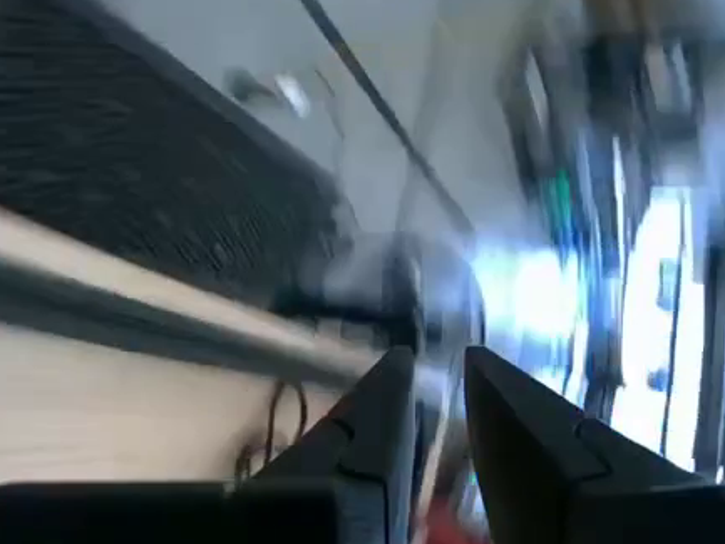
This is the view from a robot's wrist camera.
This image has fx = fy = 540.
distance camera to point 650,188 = 2.0 m
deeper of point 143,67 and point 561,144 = point 561,144
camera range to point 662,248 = 2.0 m
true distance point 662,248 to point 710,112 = 0.5 m
